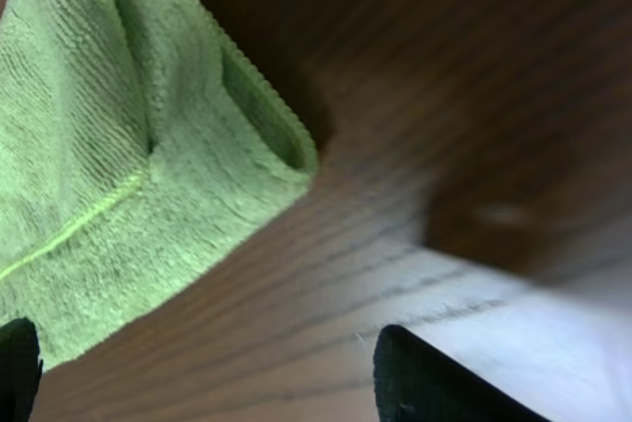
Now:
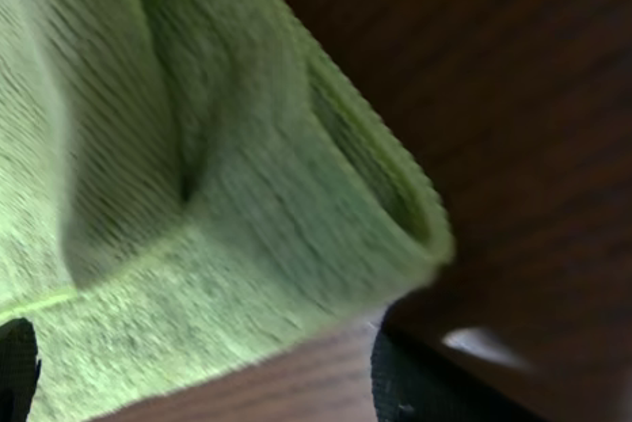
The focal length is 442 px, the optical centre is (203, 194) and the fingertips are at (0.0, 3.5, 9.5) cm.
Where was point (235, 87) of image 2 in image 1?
[180, 73]
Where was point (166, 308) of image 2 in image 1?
[140, 240]
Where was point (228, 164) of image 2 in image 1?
[175, 122]
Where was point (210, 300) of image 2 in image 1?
[169, 223]
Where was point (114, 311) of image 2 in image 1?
[104, 252]
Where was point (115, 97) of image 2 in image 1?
[99, 72]
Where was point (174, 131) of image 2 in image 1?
[142, 102]
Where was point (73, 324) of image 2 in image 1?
[72, 268]
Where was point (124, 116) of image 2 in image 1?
[105, 85]
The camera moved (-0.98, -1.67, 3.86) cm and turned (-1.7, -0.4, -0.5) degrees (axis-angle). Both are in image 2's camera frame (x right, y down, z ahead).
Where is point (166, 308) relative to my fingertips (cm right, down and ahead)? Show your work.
Same point in image 1: (140, 240)
Lens distortion: small
Without the rotation = (140, 240) rotated by (1.7, 0.4, 0.5) degrees = (143, 226)
Parallax in y = 226 - 308 = -82 px
Pixels from centre = 226 - 194 = 32 px
Depth = (focal length * move down - pixels from centre * move ahead) / parallax = (442 * (-1.67) - 32 * 3.86) / (-82) = (-738.14 - 123.52) / (-82) = -861.66 / (-82) = 10.5 cm
Right of the camera = (x - centre x) * depth / focal length = (166 - 203) * 10.5 / 442 = -0.9 cm
Down from the camera = (y - centre y) * depth / focal length = (308 - 194) * 10.5 / 442 = 2.7 cm
From the fingertips = (right, down, depth) - fingertips = (-0.9, 2.7, 10.5) - (0.0, 3.5, 9.5) = (-0.9, -0.8, 1.0) cm
Would closing now pinch that exact spot? maybe
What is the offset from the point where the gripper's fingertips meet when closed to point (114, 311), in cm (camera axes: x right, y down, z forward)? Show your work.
Same point in image 1: (104, 252)
Lens distortion: small
Without the rotation = (104, 252) rotated by (1.7, 0.4, 0.5) degrees = (107, 238)
Parallax in y = 238 - 311 = -73 px
Pixels from centre = 238 - 194 = 44 px
Depth = (focal length * move down - pixels from centre * move ahead) / parallax = (442 * (-1.67) - 44 * 3.86) / (-73) = (-738.14 - 169.84) / (-73) = -907.98 / (-73) = 12.4 cm
Right of the camera = (x - centre x) * depth / focal length = (114 - 203) * 12.4 / 442 = -2.5 cm
Down from the camera = (y - centre y) * depth / focal length = (311 - 194) * 12.4 / 442 = 3.3 cm
From the fingertips = (right, down, depth) - fingertips = (-2.5, 3.3, 12.4) - (0.0, 3.5, 9.5) = (-2.5, -0.2, 2.9) cm
Would closing now pinch that exact spot? no
